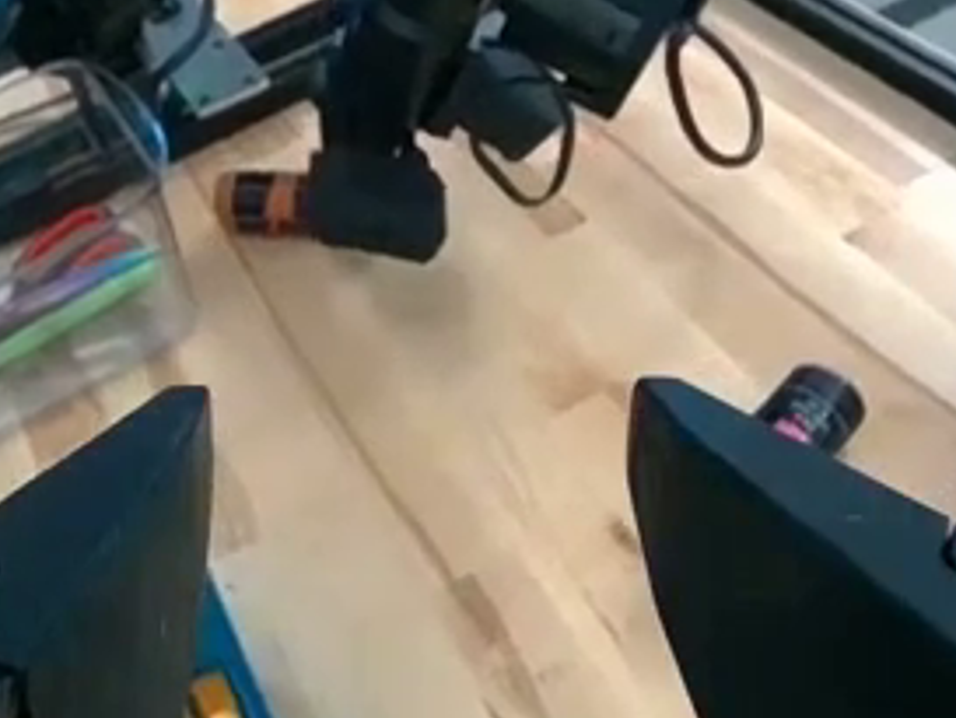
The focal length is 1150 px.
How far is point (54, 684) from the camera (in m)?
0.06
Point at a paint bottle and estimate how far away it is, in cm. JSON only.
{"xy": [814, 411], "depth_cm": 45.1}
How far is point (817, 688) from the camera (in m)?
0.07
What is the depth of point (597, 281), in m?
0.57
